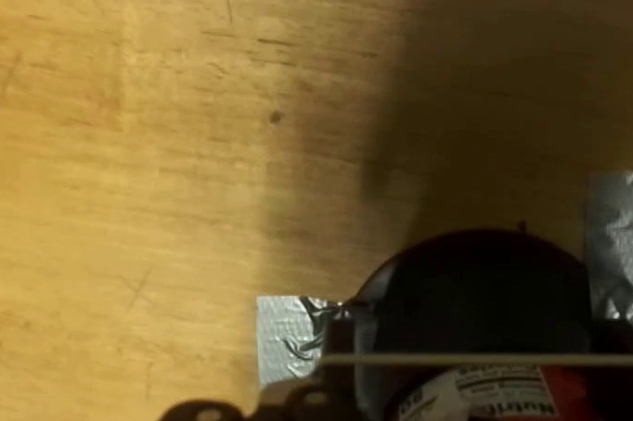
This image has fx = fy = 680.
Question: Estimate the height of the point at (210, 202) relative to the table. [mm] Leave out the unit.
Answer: 0

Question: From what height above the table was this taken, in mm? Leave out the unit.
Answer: 234

